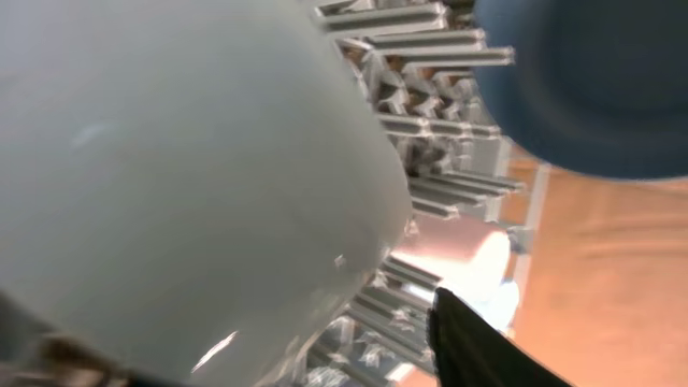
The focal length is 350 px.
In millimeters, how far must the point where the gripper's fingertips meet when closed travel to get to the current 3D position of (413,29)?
148

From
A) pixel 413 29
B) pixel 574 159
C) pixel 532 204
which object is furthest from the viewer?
pixel 532 204

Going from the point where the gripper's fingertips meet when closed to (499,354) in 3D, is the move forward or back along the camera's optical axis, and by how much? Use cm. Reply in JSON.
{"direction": "back", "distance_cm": 2.9}

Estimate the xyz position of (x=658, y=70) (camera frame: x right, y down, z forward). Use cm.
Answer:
(20.2, -7.7, 22.0)

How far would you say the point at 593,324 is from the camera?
1.558 feet

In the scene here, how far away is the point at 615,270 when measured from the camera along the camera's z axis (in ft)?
1.470

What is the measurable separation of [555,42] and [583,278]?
0.361 metres

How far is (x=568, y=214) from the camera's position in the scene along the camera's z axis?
475mm

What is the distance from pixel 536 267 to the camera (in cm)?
51.3

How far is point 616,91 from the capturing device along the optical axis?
235 millimetres

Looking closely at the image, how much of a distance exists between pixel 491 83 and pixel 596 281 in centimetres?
36.1

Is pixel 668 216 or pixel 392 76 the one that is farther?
pixel 668 216

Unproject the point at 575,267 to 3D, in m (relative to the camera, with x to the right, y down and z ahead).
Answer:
(0.325, 0.104, 0.478)

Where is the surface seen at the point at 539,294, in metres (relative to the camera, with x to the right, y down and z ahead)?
(0.296, 0.152, 0.517)

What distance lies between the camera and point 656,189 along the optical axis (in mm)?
407

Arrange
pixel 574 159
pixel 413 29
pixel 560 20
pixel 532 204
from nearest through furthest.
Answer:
pixel 413 29 < pixel 574 159 < pixel 560 20 < pixel 532 204

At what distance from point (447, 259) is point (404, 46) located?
0.155 metres

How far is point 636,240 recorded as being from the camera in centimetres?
42.8

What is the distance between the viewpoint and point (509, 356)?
65 millimetres

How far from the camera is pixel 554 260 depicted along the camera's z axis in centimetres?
49.6

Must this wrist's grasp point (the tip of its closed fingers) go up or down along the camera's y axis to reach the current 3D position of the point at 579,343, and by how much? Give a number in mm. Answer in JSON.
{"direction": "down", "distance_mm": 181}

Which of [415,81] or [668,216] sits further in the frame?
[668,216]

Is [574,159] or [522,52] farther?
[522,52]

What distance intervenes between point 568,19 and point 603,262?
351 mm

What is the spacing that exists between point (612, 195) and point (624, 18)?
28.5 cm

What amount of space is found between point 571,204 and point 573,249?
63 mm

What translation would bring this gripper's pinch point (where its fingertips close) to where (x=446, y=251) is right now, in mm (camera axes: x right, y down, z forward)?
(79, 9, 163)
